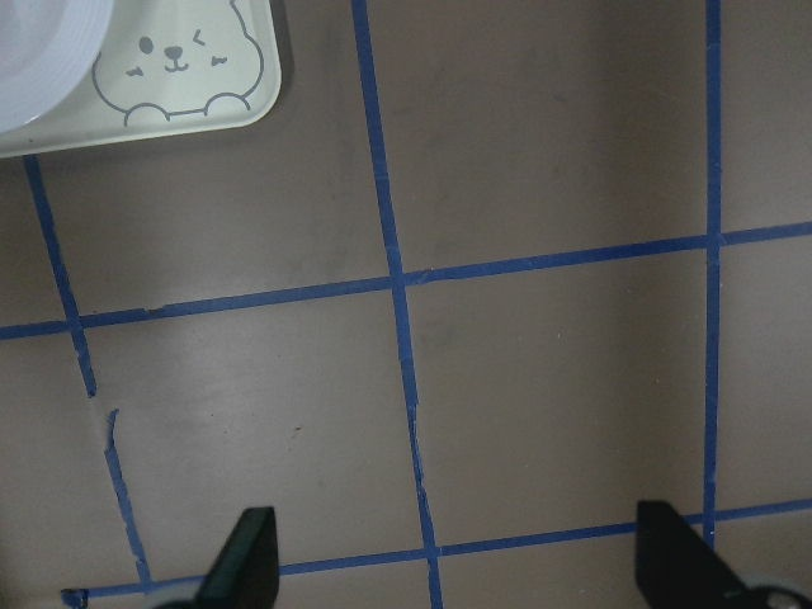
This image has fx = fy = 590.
Query: What is the depth gap between the gripper fingertips and the white round plate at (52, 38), along the approach direction only?
A. 149mm
B. 92mm
C. 58mm
D. 239mm
Result: D.
Query: What translation, sideways and vertical only, points the jaws at the white round plate?
A. 244mm to the right, 210mm down
B. 244mm to the left, 210mm up
C. 244mm to the right, 210mm up
D. 244mm to the left, 210mm down
Result: B.
